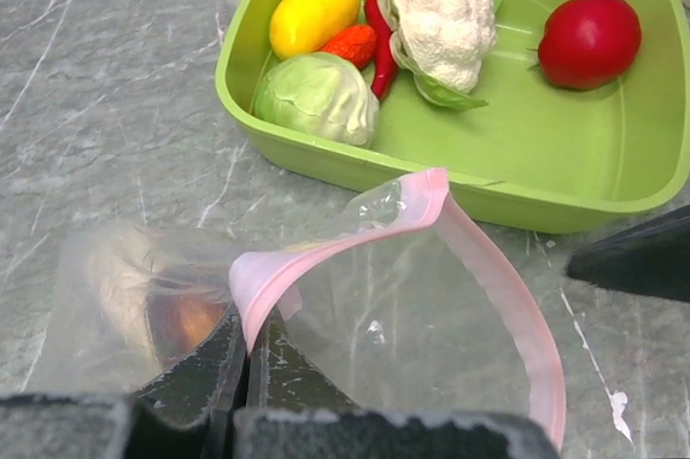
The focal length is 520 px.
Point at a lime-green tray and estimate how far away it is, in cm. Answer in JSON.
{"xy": [563, 160], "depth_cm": 45.1}
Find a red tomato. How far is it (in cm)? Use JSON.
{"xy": [588, 48], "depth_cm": 44.0}
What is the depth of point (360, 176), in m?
0.404
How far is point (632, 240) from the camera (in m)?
0.159
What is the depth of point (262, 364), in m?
0.095
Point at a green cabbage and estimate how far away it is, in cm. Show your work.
Pixel: (314, 99)
Endpoints: (263, 78), (378, 110)
Span in the image = sqrt((378 - 263)^2 + (110 - 78)^2) = 119 px
True span: about 9.2 cm
Distance = focal length * true span / span in the image = 520 * 9.2 / 119 = 40.2 cm
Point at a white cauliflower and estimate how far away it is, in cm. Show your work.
Pixel: (436, 3)
Endpoints: (393, 32), (496, 32)
Span in the image = 496 - 393 = 103 px
True span: about 8.9 cm
Distance = focal length * true span / span in the image = 520 * 8.9 / 103 = 44.9 cm
